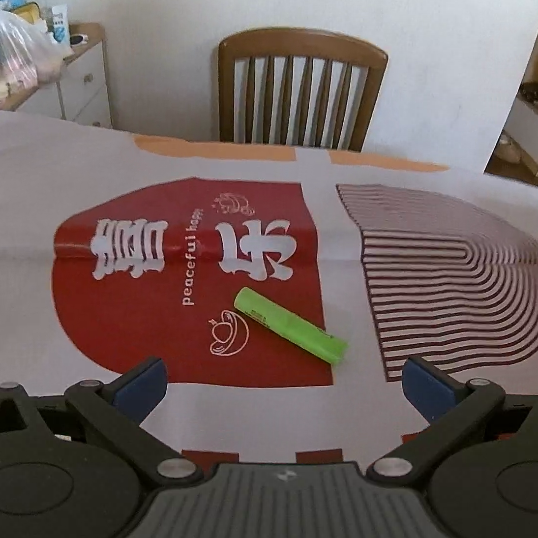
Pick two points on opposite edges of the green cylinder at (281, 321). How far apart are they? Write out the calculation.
Physical size ≈ 8.2 cm
Endpoints: (236, 296), (343, 356)
Apparent size = √((343 − 236)² + (356 − 296)²) = 123 px
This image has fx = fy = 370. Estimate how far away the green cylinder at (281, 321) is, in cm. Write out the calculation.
Distance from the camera = focal length × physical size / apparent size = 370 × 8.2 / 123 = 24.7 cm
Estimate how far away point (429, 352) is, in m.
0.249
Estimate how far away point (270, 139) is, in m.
1.045
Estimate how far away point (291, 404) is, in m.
0.216
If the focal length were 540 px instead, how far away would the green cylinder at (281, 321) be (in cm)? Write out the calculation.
Distance from the camera = focal length × physical size / apparent size = 540 × 8.2 / 123 = 36.0 cm
